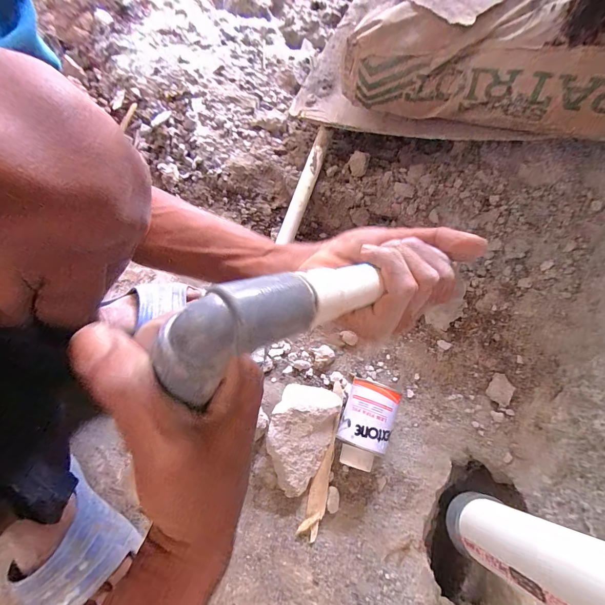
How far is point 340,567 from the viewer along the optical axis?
1.356ft

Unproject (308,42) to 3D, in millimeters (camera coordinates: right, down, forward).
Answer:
(14, -624, 811)

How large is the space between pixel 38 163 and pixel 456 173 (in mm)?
569

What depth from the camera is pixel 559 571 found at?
21.2 centimetres

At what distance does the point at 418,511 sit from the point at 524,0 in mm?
625

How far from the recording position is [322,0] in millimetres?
843

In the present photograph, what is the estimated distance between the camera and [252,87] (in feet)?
2.252

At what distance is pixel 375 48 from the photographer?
17.06 inches

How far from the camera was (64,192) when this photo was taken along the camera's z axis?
0.153m

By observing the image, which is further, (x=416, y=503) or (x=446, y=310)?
(x=446, y=310)

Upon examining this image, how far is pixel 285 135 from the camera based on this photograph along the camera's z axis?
63.8 centimetres

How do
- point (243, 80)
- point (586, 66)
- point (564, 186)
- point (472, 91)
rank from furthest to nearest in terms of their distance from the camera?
point (243, 80)
point (564, 186)
point (472, 91)
point (586, 66)

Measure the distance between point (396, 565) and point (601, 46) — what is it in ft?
2.040

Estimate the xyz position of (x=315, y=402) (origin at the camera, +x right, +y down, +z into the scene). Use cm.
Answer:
(1.7, 13.2, 44.6)

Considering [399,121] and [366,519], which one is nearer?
[366,519]

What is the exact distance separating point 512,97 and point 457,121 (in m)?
0.077

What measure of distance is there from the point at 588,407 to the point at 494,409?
10.2 cm

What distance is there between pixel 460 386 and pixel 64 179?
19.08 inches

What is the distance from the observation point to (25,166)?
14.0 cm

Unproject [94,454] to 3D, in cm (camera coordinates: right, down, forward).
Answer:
(-29.5, 21.6, 47.9)

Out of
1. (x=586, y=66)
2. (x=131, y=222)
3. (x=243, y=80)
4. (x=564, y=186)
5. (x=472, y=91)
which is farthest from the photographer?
(x=243, y=80)

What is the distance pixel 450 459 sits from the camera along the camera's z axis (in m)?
0.444

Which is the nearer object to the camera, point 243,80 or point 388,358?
point 388,358
